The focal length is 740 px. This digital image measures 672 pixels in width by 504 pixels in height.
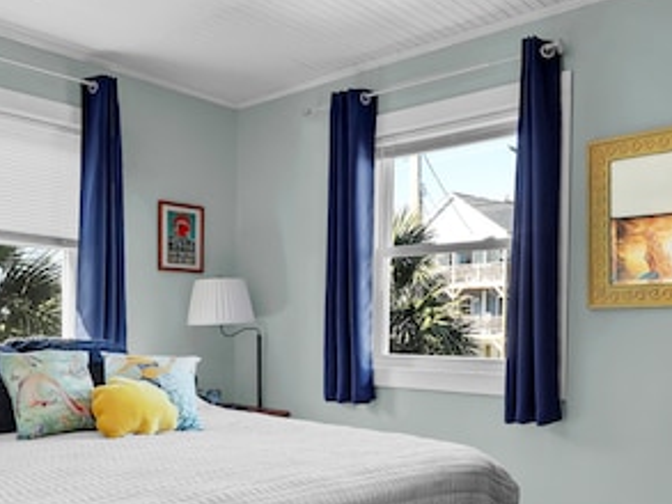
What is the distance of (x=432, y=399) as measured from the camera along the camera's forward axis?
3749 millimetres

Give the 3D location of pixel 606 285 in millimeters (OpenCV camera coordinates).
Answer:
(1145, 152, 3226)

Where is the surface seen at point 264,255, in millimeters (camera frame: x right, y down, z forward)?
(-450, 30, 4572)

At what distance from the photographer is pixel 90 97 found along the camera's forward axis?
3926 millimetres

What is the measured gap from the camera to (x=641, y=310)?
3148 mm

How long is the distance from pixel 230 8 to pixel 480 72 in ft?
4.08

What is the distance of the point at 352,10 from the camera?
11.5ft

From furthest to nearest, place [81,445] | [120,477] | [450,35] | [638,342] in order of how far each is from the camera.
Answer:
[450,35] > [638,342] > [81,445] > [120,477]

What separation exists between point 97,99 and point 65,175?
434 mm

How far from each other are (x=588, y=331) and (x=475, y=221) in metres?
0.84

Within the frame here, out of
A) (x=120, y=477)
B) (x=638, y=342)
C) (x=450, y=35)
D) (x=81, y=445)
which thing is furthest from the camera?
(x=450, y=35)

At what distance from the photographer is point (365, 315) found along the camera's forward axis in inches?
156

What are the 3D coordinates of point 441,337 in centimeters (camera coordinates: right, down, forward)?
(55, 46, 389)

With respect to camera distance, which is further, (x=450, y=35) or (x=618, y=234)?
(x=450, y=35)

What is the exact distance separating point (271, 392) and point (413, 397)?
102 cm

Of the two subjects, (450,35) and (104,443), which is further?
(450,35)

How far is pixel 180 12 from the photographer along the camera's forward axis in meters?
3.47

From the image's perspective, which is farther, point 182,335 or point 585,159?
point 182,335

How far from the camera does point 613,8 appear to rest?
3329mm

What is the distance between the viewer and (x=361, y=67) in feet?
13.8

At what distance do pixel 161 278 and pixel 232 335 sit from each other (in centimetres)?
63

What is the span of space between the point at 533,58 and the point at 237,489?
94.9 inches

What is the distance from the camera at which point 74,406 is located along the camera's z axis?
2.67 metres
